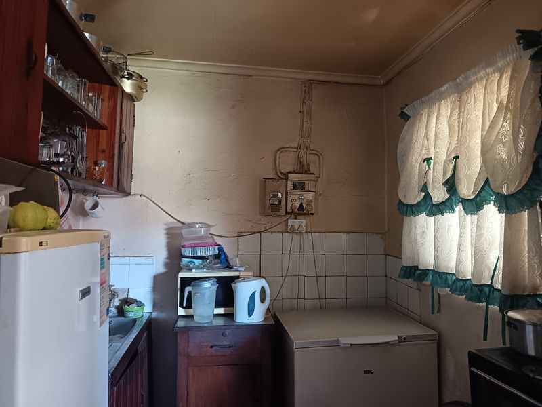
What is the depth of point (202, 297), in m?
1.970
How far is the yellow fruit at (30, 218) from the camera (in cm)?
117.0
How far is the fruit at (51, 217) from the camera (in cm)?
119.0
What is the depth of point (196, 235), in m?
2.224
